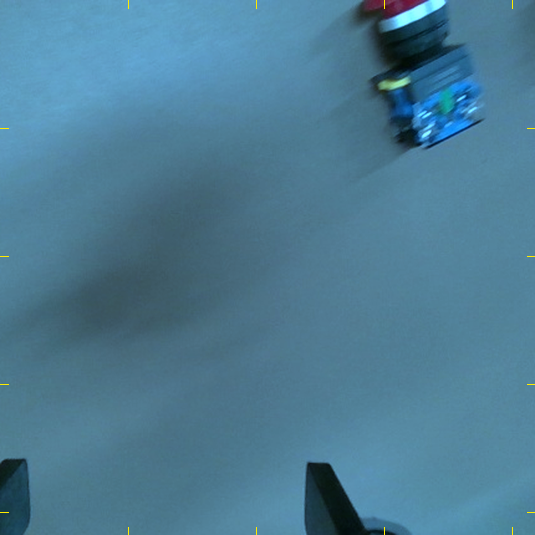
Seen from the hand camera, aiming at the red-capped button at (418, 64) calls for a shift up.
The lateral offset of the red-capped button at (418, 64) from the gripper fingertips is five inches right.
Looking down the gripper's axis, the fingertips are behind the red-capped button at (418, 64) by four inches.
